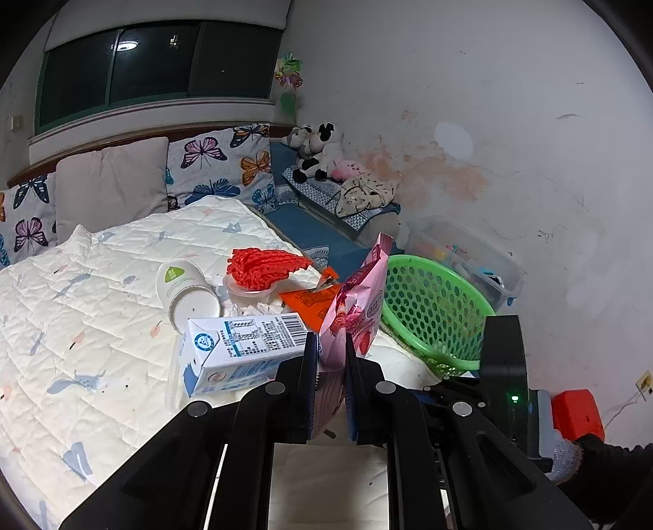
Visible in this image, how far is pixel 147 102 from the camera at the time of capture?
1103mm

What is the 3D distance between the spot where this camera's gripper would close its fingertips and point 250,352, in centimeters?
7.2

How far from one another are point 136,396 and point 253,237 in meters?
0.344

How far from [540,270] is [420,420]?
1038mm

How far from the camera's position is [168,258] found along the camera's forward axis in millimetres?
362

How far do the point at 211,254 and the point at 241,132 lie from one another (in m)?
0.964

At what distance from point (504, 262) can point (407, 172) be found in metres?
0.606

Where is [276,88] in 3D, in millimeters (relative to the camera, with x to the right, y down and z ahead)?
(-420, -1586, 1640)

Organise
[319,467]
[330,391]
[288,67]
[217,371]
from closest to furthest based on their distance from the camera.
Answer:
1. [330,391]
2. [217,371]
3. [319,467]
4. [288,67]

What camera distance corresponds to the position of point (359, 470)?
0.176 meters

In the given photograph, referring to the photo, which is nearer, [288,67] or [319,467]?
[319,467]

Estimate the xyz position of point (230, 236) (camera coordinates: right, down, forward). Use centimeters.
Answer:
(-17.8, -7.7, 44.4)

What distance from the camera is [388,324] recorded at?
0.345 meters

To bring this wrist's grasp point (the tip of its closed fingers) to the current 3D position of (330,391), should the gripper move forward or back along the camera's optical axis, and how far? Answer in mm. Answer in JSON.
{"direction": "back", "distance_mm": 25}

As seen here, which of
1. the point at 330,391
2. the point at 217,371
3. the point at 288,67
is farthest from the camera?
the point at 288,67

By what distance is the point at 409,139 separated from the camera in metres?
1.013

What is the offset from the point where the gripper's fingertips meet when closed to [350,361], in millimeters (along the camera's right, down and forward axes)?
(10, -1, -33)

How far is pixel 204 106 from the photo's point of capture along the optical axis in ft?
4.561

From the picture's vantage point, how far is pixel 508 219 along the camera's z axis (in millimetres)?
778

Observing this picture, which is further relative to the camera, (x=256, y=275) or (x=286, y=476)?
(x=256, y=275)

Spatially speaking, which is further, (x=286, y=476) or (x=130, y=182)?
(x=130, y=182)

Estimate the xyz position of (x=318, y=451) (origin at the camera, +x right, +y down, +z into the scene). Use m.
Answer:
(-0.007, 0.156, 0.187)

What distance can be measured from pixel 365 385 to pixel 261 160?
1.301 metres

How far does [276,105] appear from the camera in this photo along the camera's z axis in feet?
5.569

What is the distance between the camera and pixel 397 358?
11.40 inches

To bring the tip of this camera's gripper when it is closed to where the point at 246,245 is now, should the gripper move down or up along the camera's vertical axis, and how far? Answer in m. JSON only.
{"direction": "up", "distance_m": 0.092}

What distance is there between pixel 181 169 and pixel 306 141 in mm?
717
